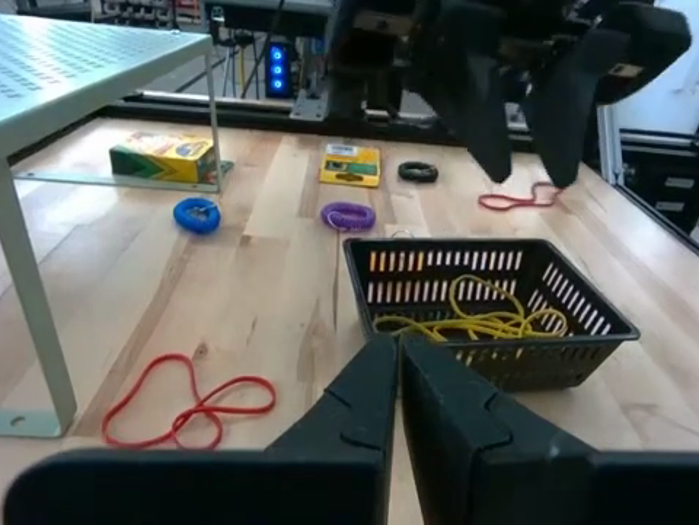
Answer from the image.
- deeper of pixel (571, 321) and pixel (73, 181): pixel (73, 181)
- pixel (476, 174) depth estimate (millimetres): 629
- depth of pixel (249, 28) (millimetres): 1128
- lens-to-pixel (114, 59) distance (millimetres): 296
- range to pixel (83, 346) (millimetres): 294
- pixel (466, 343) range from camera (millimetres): 249
